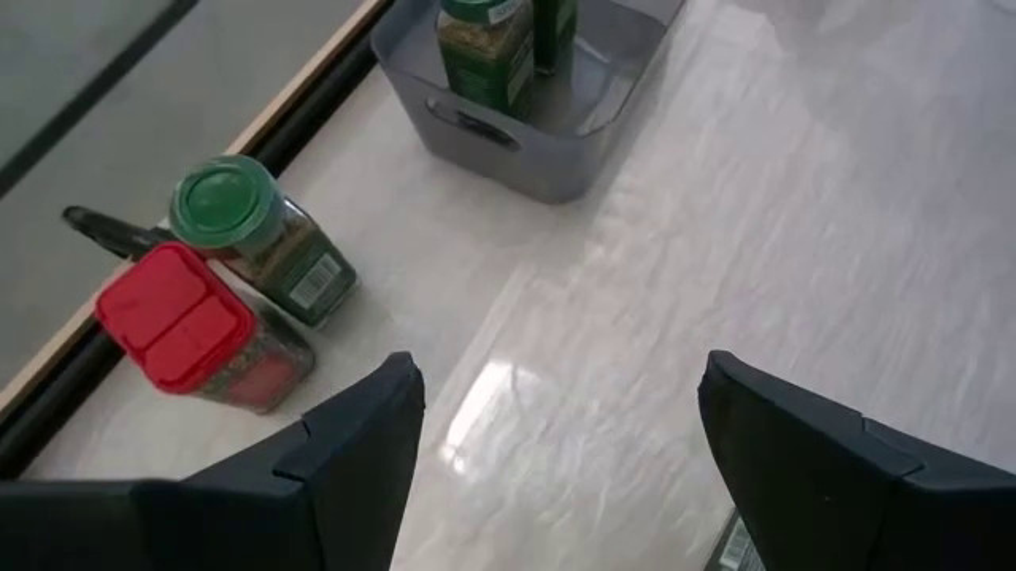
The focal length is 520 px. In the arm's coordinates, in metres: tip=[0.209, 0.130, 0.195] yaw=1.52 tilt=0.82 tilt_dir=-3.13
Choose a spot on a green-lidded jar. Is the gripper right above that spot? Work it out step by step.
Green-lidded jar: at (254, 238)
Where the gripper would land: (554, 481)
Offset right in the image ≈ -0.125 m
Offset up in the image ≈ 0.086 m
Image right, in the arm's axes = (cos(yaw), sin(yaw)) = (cos(1.52), sin(1.52)) = (0.051, 0.999)
Image up, in the arm's axes = (-sin(yaw), cos(yaw)) = (-0.999, 0.051)
Move = offset right × image right + offset up × image up = -0.125 × (0.051, 0.999) + 0.086 × (-0.999, 0.051) = (-0.092, -0.120) m
Goal = tip + move = (0.209, 0.130) + (-0.092, -0.120) = (0.117, 0.010) m
Distance to move = √((-0.092)² + (-0.120)²) = 0.151 m
Lined up (within 0.02 m)? 0.151 ≥ 0.02, so no
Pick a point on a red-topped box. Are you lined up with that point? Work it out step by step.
Red-topped box: at (196, 330)
Where the gripper would land: (554, 481)
Offset right in the image ≈ -0.153 m
Offset up in the image ≈ 0.051 m
Image right, in the arm's axes = (cos(yaw), sin(yaw)) = (cos(1.52), sin(1.52)) = (0.051, 0.999)
Image up, in the arm's axes = (-sin(yaw), cos(yaw)) = (-0.999, 0.051)
Move = offset right × image right + offset up × image up = -0.153 × (0.051, 0.999) + 0.051 × (-0.999, 0.051) = (-0.059, -0.150) m
Goal = tip + move = (0.209, 0.130) + (-0.059, -0.150) = (0.150, -0.020) m
Distance to move = √((-0.059)² + (-0.150)²) = 0.161 m
Lined up (within 0.02 m)? 0.161 ≥ 0.02, so no
